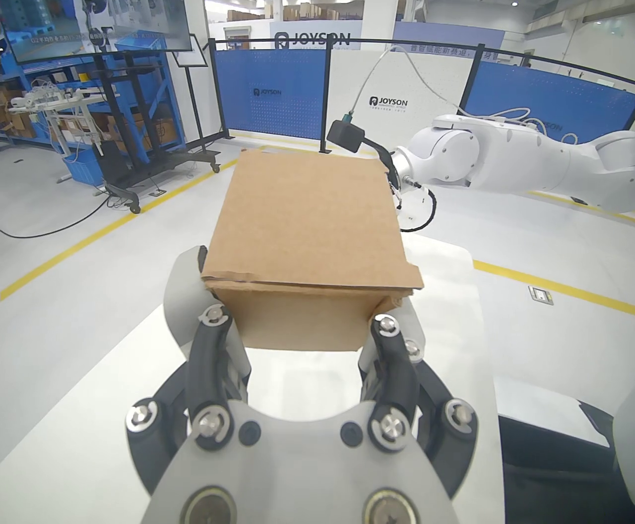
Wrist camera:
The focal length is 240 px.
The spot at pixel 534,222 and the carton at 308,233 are 2.65 m apart.
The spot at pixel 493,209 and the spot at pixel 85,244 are 3.24 m apart.
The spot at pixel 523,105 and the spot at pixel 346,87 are 1.68 m apart.
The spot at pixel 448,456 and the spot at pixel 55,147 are 4.51 m apart.
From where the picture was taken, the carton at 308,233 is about 0.10 m away.
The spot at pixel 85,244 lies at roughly 1.54 m from the camera.
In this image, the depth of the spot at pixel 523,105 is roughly 1.94 m.
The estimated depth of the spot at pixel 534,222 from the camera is 1.88 m.
